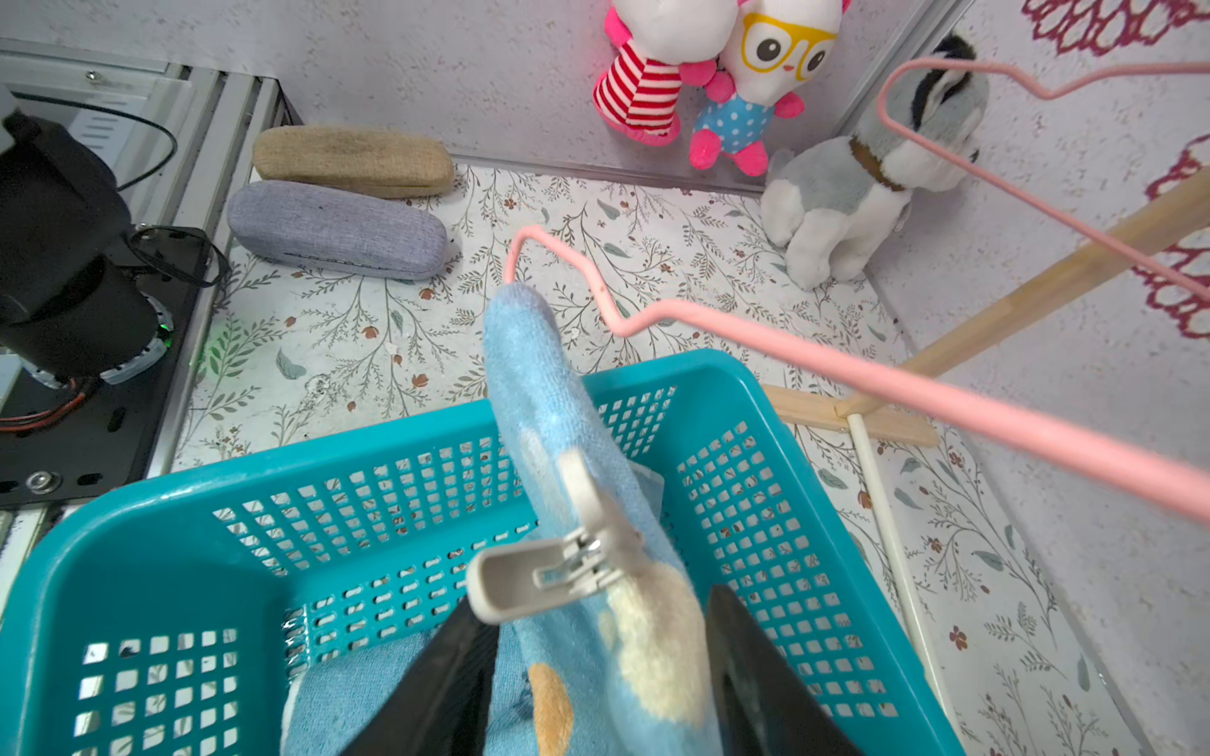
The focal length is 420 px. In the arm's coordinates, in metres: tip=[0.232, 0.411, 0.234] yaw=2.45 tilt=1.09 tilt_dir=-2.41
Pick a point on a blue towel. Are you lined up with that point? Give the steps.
Blue towel: at (543, 393)
Going straight down, the gripper lands at: (511, 656)
Error right in the image ≈ -0.015 m, after correcting for the viewing angle (in raw pixels, the point is right of the landing spot)
Error up in the image ≈ 0.063 m
Image right, in the arm's axes = (cos(yaw), sin(yaw)) = (cos(2.45), sin(2.45)) = (-0.770, 0.638)
Image up, in the arm's axes = (-sin(yaw), cos(yaw)) = (-0.638, -0.770)
Move = error right × image right + error up × image up = -0.015 × (-0.770, 0.638) + 0.063 × (-0.638, -0.770) = (-0.029, -0.058) m
Target = tip + move = (0.232, 0.411) + (-0.029, -0.058) = (0.203, 0.353) m
Distance to move = √((-0.029)² + (-0.058)²) = 0.065 m
Lined up (within 0.02 m)? 0.065 ≥ 0.02, so no
